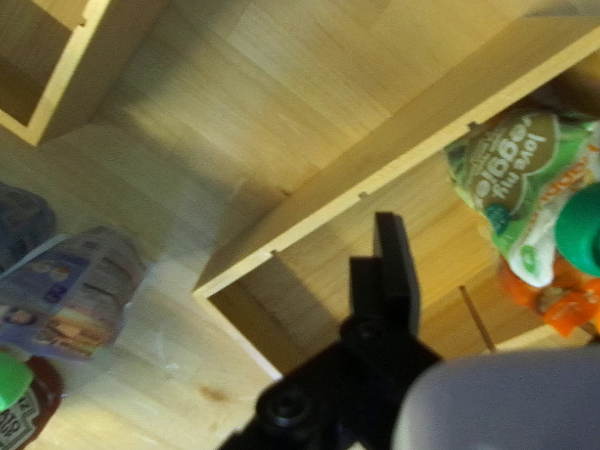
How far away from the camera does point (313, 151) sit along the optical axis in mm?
340

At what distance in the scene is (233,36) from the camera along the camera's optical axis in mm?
318

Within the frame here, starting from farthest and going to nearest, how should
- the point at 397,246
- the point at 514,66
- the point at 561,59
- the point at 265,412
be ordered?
1. the point at 514,66
2. the point at 561,59
3. the point at 397,246
4. the point at 265,412

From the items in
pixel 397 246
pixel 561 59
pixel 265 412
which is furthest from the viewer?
pixel 561 59

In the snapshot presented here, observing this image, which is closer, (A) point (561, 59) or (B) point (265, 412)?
(B) point (265, 412)

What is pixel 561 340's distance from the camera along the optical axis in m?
0.300

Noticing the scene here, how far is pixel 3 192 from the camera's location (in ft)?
1.138

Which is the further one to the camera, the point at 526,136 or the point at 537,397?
the point at 526,136

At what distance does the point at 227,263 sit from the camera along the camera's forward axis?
12.57 inches

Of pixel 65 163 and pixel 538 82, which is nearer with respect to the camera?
pixel 538 82

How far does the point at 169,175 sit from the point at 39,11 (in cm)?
11.5

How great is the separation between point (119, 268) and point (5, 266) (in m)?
0.060

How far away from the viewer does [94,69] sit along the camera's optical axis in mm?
279

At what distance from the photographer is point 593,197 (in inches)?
6.96

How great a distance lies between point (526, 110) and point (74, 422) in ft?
1.302

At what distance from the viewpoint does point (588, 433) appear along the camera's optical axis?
72mm

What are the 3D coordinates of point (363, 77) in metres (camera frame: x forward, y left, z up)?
(0.322, -0.039, 0.090)

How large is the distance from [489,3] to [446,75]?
47 mm

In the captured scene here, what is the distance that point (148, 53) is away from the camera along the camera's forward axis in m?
0.324

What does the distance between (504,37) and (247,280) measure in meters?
0.221

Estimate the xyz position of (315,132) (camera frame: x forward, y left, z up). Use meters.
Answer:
(0.336, -0.010, 0.059)

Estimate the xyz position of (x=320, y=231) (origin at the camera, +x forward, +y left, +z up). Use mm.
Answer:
(349, -14, -4)

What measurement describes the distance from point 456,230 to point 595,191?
16.5 centimetres
